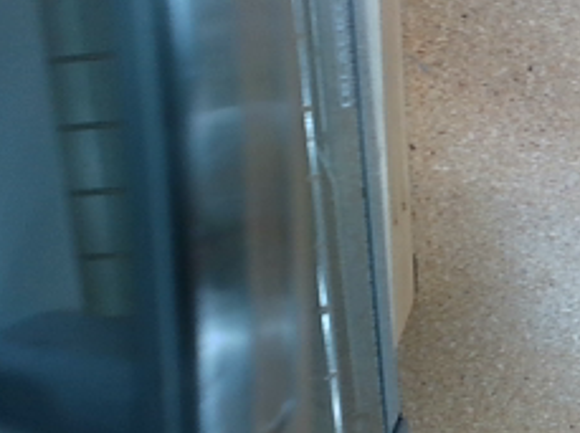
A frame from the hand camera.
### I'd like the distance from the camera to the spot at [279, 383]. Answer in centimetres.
Close to 8.6 cm.

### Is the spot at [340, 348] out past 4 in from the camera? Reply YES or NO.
YES

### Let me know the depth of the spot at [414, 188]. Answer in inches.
Somewhere near 13.0 in.

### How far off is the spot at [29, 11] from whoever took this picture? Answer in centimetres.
Roughly 11.2 cm from the viewpoint.

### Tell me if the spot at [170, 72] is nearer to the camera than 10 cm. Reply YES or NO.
YES

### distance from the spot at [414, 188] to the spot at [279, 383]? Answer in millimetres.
Best guess: 251 mm.

